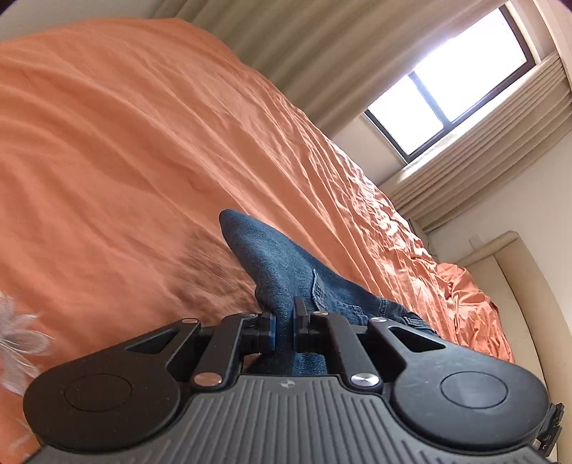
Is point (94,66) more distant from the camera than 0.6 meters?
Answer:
no
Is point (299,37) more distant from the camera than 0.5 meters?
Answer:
yes
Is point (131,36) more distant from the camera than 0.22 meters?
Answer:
yes
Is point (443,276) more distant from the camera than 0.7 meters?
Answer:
yes
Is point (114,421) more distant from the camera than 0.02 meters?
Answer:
yes
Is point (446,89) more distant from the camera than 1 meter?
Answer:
yes
